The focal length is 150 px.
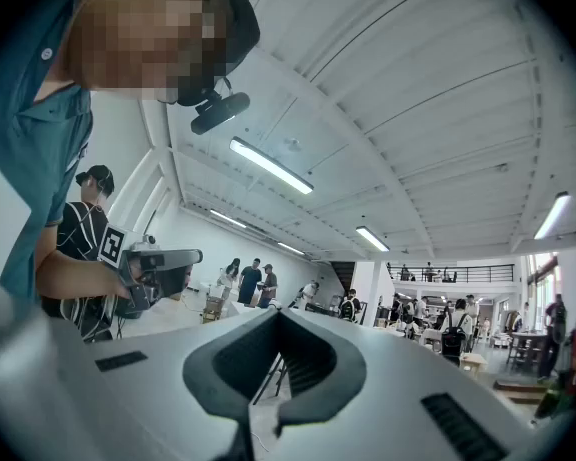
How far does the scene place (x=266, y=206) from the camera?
3480 millimetres

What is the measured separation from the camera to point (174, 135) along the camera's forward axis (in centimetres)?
163.3

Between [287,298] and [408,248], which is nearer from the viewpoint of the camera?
[408,248]

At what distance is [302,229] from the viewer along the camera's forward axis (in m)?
4.24

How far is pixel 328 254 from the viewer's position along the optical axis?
5.09 m

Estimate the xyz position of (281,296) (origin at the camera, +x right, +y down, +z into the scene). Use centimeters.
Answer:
(-21.6, 230.8, 499.6)

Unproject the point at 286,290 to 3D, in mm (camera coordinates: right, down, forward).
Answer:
(-43, 2131, 5125)

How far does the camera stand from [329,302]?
208.35 inches

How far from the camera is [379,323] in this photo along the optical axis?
3496mm

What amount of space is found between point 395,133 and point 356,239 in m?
2.96

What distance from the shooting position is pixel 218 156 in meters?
2.21

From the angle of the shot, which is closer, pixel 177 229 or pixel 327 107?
pixel 327 107

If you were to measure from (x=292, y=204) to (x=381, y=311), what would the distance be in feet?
14.03

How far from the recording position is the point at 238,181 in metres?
2.53

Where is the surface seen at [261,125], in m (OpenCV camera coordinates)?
(-0.289, -1.191, 1.510)

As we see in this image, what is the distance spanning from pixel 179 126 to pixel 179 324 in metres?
3.36

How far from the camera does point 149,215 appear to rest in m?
2.41

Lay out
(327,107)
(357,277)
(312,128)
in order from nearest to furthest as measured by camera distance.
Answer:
(327,107), (312,128), (357,277)

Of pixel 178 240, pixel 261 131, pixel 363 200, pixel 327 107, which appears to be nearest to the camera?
pixel 327 107

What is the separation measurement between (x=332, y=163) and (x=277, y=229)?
10.116ft

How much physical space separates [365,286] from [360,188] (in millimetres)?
3741

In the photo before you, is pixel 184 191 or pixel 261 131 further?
pixel 184 191

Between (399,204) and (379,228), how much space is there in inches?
38.46
